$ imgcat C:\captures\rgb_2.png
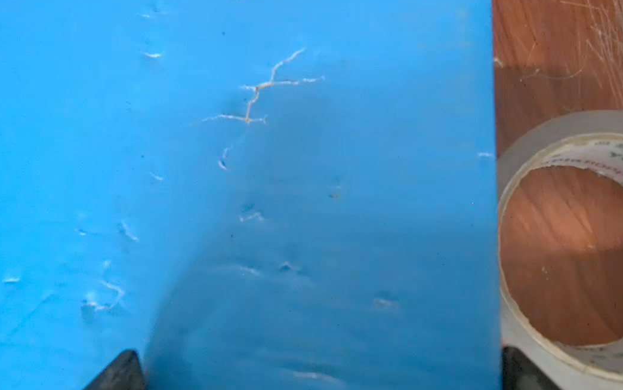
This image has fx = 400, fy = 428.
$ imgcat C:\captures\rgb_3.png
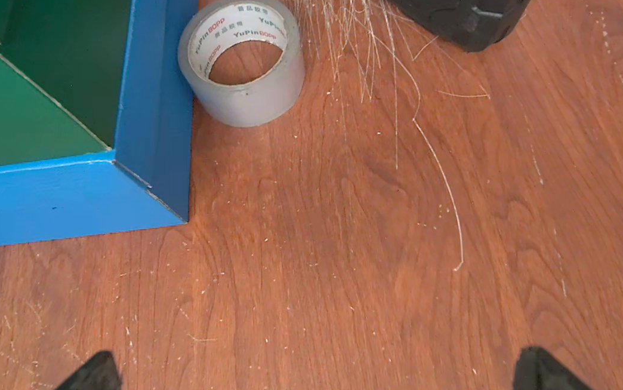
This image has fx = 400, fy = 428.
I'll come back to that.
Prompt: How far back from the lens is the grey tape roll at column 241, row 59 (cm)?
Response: approximately 35.7 centimetres

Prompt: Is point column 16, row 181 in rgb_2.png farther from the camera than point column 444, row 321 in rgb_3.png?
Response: no

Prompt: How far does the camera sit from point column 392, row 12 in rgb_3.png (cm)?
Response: approximately 35.9 centimetres

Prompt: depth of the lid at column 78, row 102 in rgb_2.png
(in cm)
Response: approximately 11.7 centimetres

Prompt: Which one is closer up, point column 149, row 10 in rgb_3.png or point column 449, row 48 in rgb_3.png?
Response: point column 149, row 10 in rgb_3.png

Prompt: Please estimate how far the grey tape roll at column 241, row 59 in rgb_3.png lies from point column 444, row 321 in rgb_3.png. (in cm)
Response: approximately 26.0 centimetres

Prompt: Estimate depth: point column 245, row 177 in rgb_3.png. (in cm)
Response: approximately 32.1 centimetres

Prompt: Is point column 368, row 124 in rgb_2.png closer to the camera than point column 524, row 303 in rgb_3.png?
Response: yes

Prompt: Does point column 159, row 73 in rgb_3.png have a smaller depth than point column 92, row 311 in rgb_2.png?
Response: no

